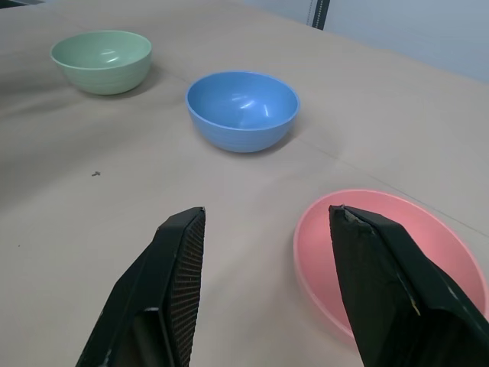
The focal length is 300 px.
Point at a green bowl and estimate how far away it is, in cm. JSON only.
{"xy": [101, 61], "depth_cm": 45.6}
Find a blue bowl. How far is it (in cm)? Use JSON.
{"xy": [243, 111], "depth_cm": 40.1}
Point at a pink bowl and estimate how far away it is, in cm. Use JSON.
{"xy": [437, 241], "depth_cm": 24.9}
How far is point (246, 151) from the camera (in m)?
0.329
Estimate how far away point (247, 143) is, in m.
0.314
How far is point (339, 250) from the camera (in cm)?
9.2
